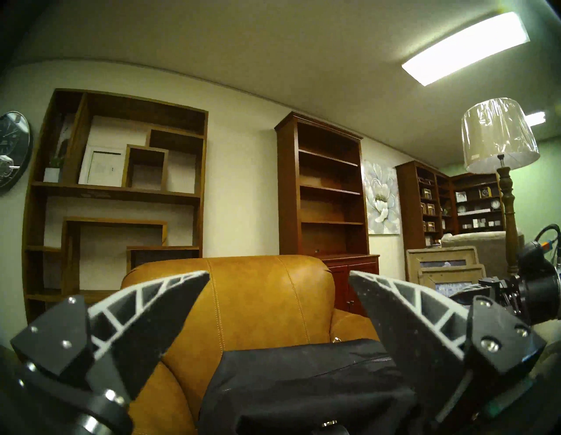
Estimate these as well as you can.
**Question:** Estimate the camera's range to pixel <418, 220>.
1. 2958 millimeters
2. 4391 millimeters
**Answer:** 1.

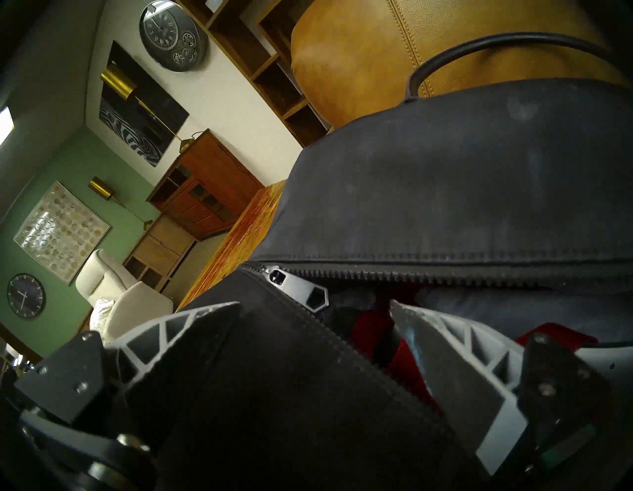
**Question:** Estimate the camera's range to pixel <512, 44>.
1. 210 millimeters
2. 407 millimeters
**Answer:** 1.

